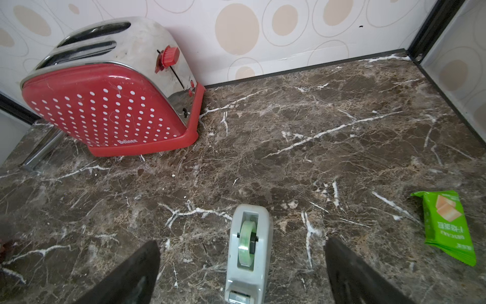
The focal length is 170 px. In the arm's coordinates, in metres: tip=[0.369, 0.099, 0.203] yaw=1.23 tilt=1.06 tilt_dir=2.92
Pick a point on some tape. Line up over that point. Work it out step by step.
Tape: at (250, 252)
Going straight down, the gripper lands at: (267, 261)
Offset right in the image ≈ -0.021 m
Offset up in the image ≈ 0.008 m
Image right, in the arm's axes = (cos(yaw), sin(yaw)) = (cos(1.23), sin(1.23)) = (0.334, 0.942)
Image up, in the arm's axes = (-sin(yaw), cos(yaw)) = (-0.942, 0.334)
Move = offset right × image right + offset up × image up = -0.021 × (0.334, 0.942) + 0.008 × (-0.942, 0.334) = (-0.015, -0.017) m
Target = tip + move = (0.369, 0.099) + (-0.015, -0.017) = (0.354, 0.082) m
Distance to move = √((-0.015)² + (-0.017)²) = 0.023 m
Already lined up (within 0.02 m)? 0.023 ≥ 0.02, so no
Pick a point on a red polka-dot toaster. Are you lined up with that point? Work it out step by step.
Red polka-dot toaster: at (104, 110)
Going straight down, the gripper lands at: (267, 261)
Offset right in the image ≈ -0.250 m
Offset up in the image ≈ 0.200 m
Image right, in the arm's axes = (cos(yaw), sin(yaw)) = (cos(1.23), sin(1.23)) = (0.334, 0.942)
Image up, in the arm's axes = (-sin(yaw), cos(yaw)) = (-0.942, 0.334)
Move = offset right × image right + offset up × image up = -0.250 × (0.334, 0.942) + 0.200 × (-0.942, 0.334) = (-0.272, -0.169) m
Target = tip + move = (0.369, 0.099) + (-0.272, -0.169) = (0.097, -0.070) m
Distance to move = √((-0.272)² + (-0.169)²) = 0.320 m
Lined up (within 0.02 m)? 0.320 ≥ 0.02, so no
